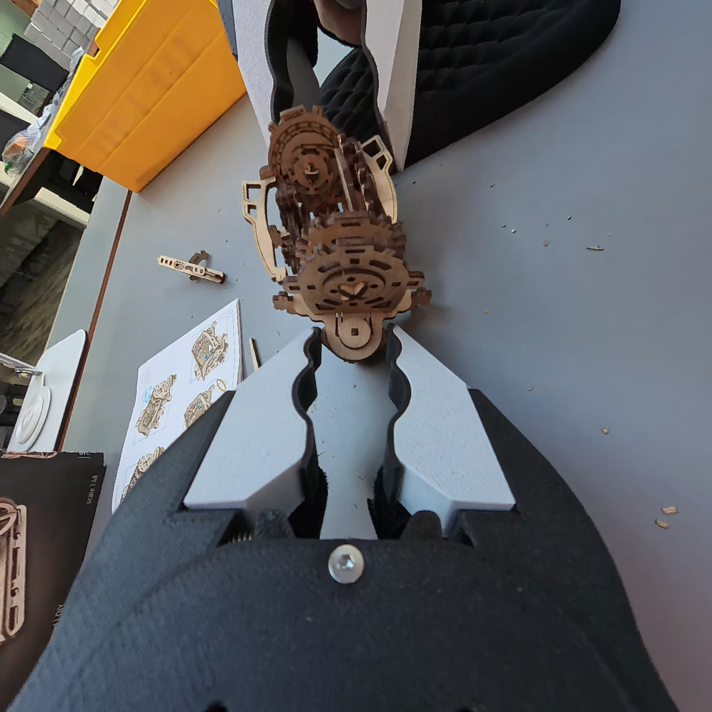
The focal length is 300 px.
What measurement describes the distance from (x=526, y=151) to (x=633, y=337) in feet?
0.348

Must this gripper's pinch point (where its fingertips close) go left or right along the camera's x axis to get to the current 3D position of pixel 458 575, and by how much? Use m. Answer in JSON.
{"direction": "right", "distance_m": 0.017}

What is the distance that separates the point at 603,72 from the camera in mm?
142

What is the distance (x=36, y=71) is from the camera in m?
2.536

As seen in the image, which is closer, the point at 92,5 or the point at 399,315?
the point at 399,315

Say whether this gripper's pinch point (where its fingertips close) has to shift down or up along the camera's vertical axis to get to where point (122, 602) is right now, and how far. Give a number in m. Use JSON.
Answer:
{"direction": "down", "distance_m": 0.055}

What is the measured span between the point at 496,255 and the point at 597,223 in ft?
0.128

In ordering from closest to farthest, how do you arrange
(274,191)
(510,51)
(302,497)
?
(302,497) < (510,51) < (274,191)

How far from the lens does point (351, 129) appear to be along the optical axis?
19.9 cm

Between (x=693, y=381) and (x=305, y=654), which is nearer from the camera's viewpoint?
(x=305, y=654)

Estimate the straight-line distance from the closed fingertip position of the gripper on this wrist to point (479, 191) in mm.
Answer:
98

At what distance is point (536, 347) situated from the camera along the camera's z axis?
0.123m

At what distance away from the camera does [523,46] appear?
14.6 centimetres

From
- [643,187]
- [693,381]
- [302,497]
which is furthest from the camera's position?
[643,187]

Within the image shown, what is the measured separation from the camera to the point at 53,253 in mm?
4212

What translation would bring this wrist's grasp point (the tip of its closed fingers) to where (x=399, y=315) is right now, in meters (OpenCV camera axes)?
(0.024, -0.007, 0.008)

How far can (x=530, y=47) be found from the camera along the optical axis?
144mm

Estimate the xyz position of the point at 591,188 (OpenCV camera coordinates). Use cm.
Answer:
(10.2, -7.3, 13.0)

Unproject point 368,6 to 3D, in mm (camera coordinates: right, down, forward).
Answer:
(5, -146, 125)

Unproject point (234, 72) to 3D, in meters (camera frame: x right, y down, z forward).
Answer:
(-0.136, -0.317, 0.334)

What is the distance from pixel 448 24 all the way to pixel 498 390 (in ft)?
0.730

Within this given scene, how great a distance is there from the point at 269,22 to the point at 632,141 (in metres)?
0.172

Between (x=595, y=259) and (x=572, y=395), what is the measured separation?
0.188 feet

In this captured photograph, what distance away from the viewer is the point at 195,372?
0.241 metres

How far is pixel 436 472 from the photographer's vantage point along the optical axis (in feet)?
0.226

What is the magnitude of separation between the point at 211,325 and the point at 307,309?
14.5cm

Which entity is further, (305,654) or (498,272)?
(498,272)
